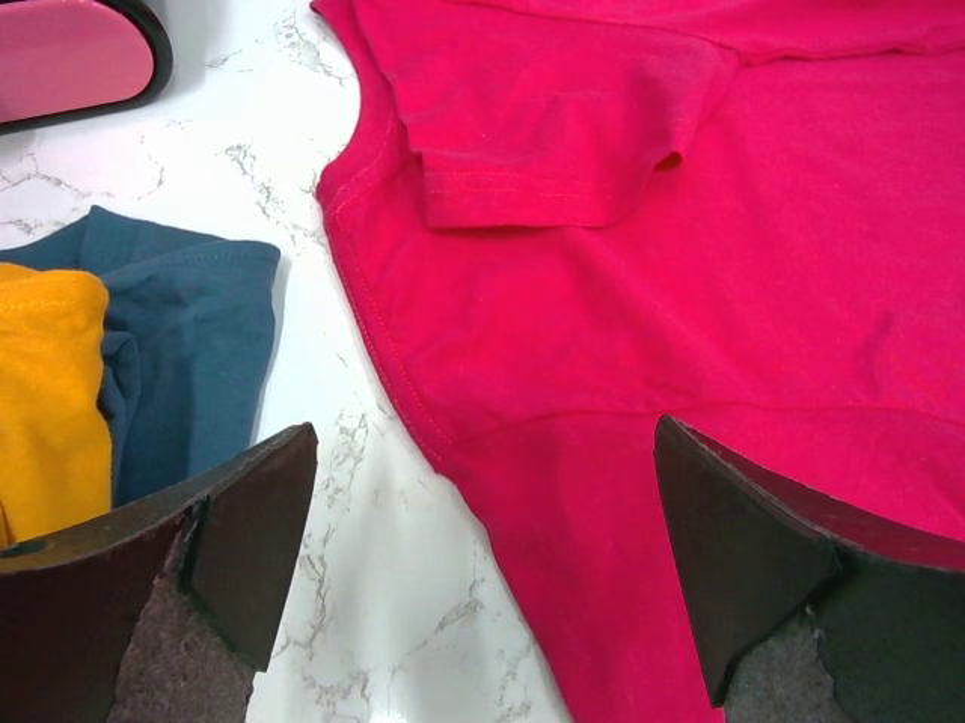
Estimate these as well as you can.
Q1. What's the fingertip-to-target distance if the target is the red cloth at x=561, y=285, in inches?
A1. 4.5

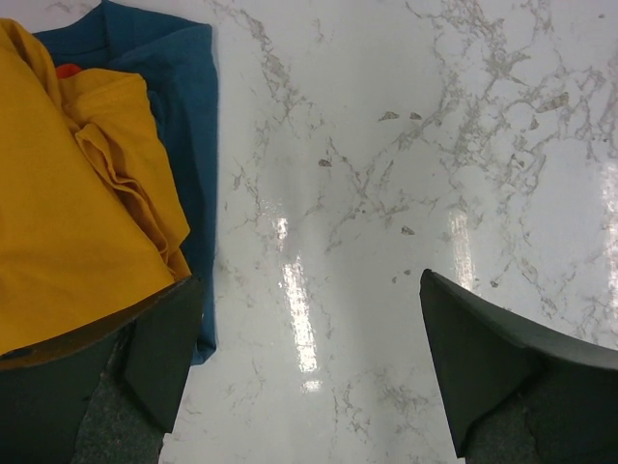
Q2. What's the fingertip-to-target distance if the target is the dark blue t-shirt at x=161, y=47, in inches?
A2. 8.9

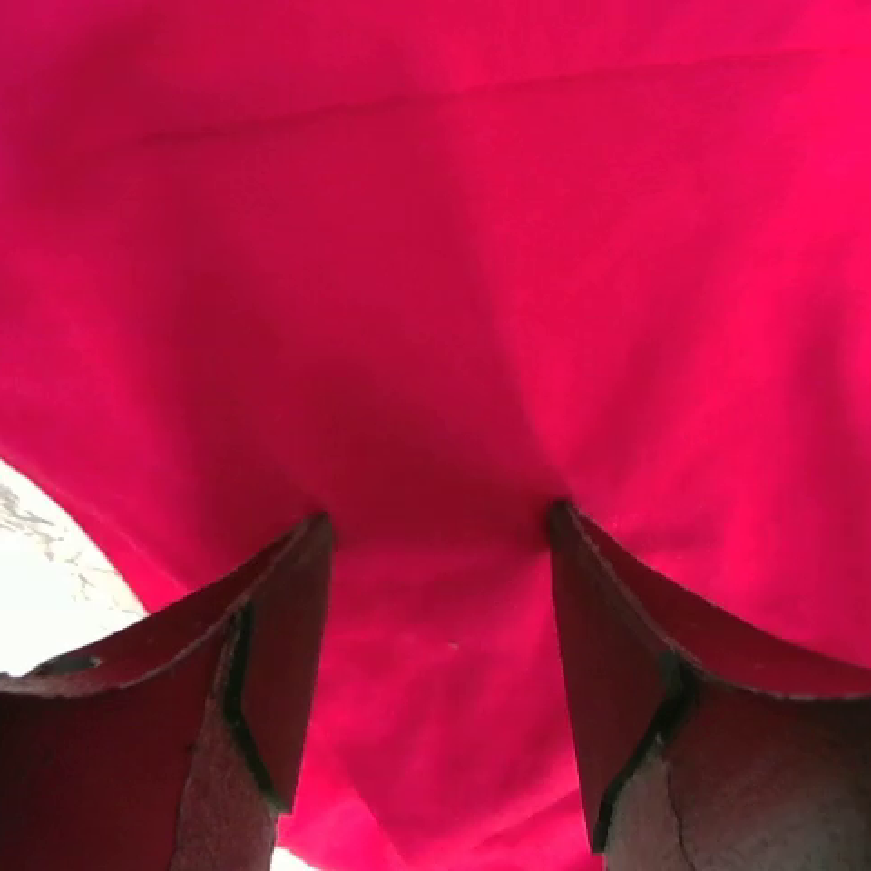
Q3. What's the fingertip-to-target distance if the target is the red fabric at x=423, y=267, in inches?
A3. 2.2

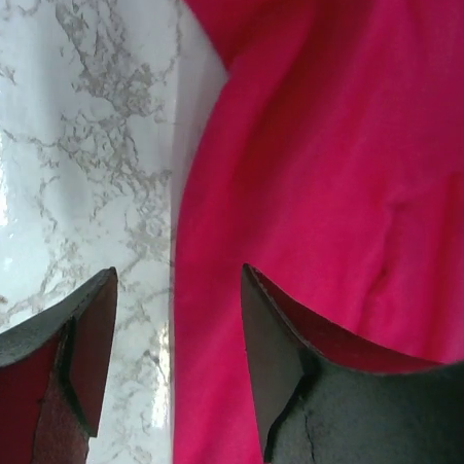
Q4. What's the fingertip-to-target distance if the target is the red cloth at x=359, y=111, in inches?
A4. 3.9

